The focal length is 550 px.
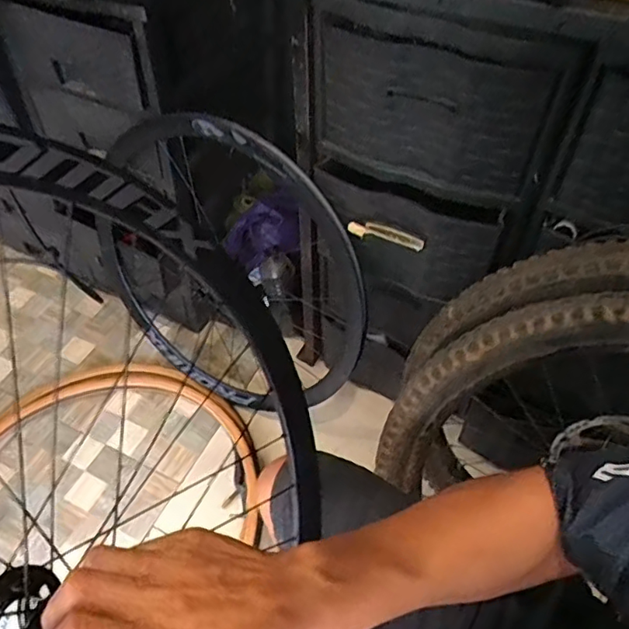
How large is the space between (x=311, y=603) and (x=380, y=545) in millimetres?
59

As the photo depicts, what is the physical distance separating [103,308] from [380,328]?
0.78 m

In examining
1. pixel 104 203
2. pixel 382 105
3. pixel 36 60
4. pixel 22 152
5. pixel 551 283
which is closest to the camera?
pixel 22 152

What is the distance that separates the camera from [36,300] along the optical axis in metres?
1.46

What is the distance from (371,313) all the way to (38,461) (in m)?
0.77

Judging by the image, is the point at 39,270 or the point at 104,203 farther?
the point at 39,270

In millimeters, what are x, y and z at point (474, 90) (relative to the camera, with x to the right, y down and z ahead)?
(197, -277, 687)

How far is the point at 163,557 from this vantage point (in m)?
0.30

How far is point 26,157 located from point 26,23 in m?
0.78

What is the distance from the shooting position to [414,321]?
3.539 feet

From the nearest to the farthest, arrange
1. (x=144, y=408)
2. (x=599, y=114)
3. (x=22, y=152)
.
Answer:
(x=22, y=152) → (x=599, y=114) → (x=144, y=408)

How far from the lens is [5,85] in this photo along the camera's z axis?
1089 millimetres

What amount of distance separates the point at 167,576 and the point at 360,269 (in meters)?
0.68

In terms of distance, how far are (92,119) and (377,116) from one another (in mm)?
590

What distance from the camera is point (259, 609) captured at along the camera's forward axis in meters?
0.30

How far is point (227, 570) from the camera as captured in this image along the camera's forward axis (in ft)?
1.02

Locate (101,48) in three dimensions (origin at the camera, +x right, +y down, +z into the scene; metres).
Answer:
(-0.350, -0.437, 0.912)

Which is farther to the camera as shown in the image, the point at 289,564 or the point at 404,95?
the point at 404,95

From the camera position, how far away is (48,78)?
3.402ft

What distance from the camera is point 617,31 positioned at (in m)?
0.56

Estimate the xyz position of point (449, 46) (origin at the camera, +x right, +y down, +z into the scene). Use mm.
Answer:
(160, -318, 658)

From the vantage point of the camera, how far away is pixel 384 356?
1.17 meters

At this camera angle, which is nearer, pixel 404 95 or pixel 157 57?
pixel 404 95
